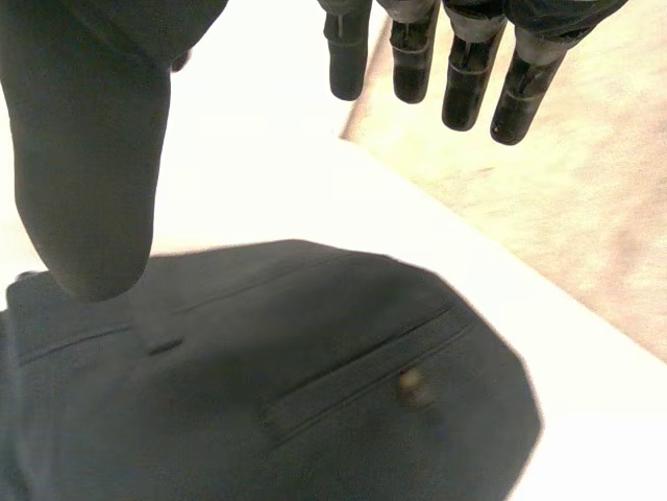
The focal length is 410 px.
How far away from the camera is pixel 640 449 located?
0.346m

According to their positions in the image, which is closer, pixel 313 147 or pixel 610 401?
pixel 610 401

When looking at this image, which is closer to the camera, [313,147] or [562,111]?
[562,111]

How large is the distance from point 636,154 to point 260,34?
1.991ft

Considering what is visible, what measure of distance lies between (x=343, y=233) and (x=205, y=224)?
17.0 centimetres

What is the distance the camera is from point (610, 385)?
42.2 cm

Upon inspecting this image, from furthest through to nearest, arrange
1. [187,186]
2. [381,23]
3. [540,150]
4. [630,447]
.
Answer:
[381,23] → [540,150] → [187,186] → [630,447]

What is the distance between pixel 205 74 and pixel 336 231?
1.282 ft

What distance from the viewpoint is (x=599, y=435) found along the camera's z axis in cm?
34.3

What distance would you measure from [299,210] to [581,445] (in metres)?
0.371

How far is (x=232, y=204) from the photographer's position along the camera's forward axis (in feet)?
1.556

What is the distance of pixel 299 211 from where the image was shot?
1.700ft

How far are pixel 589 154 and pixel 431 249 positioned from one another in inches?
10.54

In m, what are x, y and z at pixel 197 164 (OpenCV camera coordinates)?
(-0.173, -0.108, 0.537)

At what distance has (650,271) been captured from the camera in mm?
533

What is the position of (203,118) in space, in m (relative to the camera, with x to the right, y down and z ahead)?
(-0.222, -0.226, 0.722)

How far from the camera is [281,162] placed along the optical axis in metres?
0.645

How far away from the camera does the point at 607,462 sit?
316 mm

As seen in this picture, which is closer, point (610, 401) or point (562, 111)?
point (610, 401)

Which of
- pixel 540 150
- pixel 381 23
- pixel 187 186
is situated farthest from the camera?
pixel 381 23

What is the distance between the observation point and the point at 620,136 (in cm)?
55.2

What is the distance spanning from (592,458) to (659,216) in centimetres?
36.7

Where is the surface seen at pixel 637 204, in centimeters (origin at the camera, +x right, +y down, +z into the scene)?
(41.0, -5.7, 54.2)
